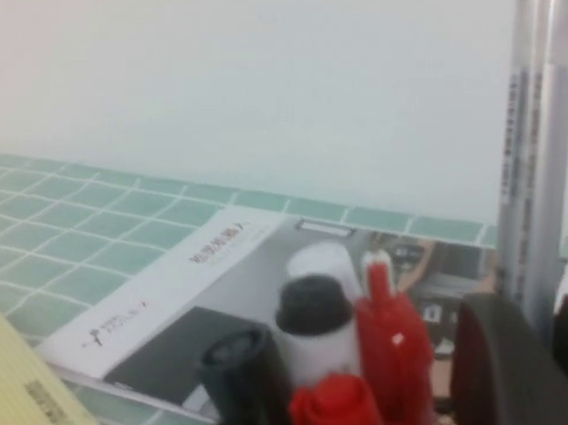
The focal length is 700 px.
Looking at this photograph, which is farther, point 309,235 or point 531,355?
point 309,235

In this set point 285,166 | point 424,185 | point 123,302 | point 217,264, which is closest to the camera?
point 123,302

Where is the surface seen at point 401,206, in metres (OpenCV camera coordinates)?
(0.088, -0.005, 0.535)

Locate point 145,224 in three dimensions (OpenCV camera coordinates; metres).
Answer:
(-0.107, 0.010, 0.540)

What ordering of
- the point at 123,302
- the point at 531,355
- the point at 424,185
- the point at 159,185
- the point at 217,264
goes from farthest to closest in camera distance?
the point at 159,185, the point at 424,185, the point at 217,264, the point at 123,302, the point at 531,355

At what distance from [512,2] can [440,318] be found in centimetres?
19.8

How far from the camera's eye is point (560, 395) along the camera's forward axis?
0.263ft

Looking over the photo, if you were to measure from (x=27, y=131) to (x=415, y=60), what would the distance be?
1.334 feet

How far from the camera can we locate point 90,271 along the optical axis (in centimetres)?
47.7

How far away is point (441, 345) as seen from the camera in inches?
15.14

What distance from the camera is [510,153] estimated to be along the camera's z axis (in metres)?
0.11

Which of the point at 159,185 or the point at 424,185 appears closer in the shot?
the point at 424,185

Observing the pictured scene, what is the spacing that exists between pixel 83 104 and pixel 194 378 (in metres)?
0.37

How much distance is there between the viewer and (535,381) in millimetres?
84

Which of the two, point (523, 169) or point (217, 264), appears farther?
point (217, 264)

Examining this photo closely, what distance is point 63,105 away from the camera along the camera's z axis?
0.66 m

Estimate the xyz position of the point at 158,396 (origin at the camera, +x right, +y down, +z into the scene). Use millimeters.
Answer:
(-63, 92, 351)

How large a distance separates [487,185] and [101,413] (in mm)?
303

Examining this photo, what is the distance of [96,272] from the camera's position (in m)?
0.47

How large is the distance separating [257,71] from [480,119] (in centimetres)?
17.0

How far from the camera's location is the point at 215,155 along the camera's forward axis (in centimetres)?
59.7

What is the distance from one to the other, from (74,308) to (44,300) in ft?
0.08

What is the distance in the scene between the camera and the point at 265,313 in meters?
0.42
